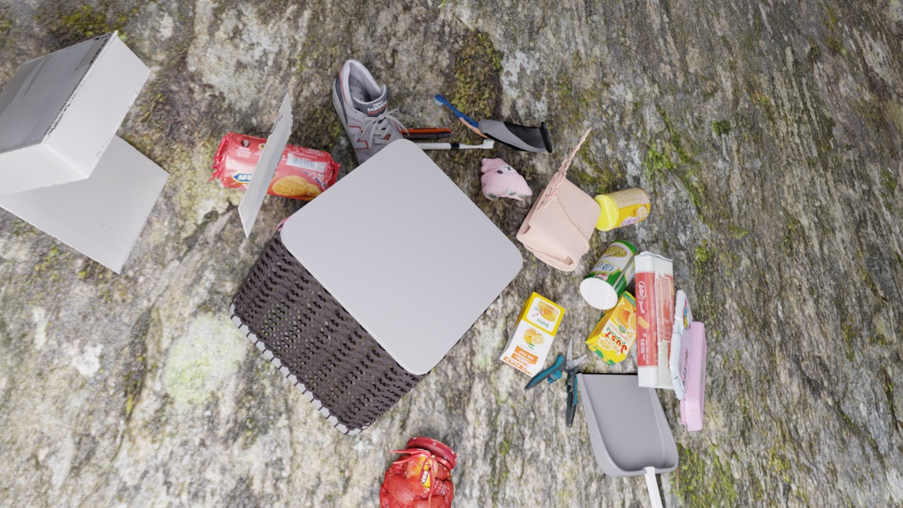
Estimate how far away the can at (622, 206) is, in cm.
120.3
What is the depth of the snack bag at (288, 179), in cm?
92.7
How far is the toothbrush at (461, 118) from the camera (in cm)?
116.8
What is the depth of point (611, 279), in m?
1.09
